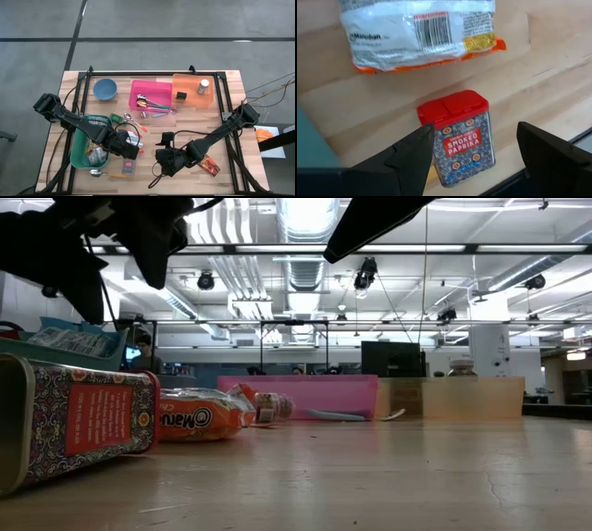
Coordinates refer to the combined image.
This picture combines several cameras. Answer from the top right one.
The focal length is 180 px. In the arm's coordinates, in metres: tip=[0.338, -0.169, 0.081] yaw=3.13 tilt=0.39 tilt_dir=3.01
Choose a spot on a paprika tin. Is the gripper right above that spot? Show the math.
Paprika tin: at (459, 135)
Going straight down, the gripper lands at: (436, 84)
Offset right in the image ≈ 0.007 m
Offset up in the image ≈ -0.039 m
Image right, in the arm's axes = (cos(yaw), sin(yaw)) = (cos(3.13), sin(3.13)) = (-1.000, 0.012)
Image up, in the arm's axes = (-sin(yaw), cos(yaw)) = (-0.012, -1.000)
Move = offset right × image right + offset up × image up = 0.007 × (-1.000, 0.012) + (-0.039) × (-0.012, -1.000) = (-0.007, 0.039) m
New position = tip + move = (0.338, -0.169) + (-0.007, 0.039) = (0.331, -0.130) m
Distance to move = √((-0.007)² + 0.039²) = 0.040 m
Lined up (within 0.02 m)? 0.040 ≥ 0.02, so no
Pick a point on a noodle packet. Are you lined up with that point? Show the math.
Noodle packet: at (423, 30)
Going straight down, the gripper lands at: (436, 84)
Offset right in the image ≈ -0.017 m
Offset up in the image ≈ 0.055 m
Image right, in the arm's axes = (cos(yaw), sin(yaw)) = (cos(3.13), sin(3.13)) = (-1.000, 0.012)
Image up, in the arm's axes = (-sin(yaw), cos(yaw)) = (-0.012, -1.000)
Move = offset right × image right + offset up × image up = -0.017 × (-1.000, 0.012) + 0.055 × (-0.012, -1.000) = (0.016, -0.055) m
New position = tip + move = (0.338, -0.169) + (0.016, -0.055) = (0.354, -0.224) m
Distance to move = √(0.016² + (-0.055)²) = 0.057 m
Lined up (within 0.02 m)? 0.057 ≥ 0.02, so no
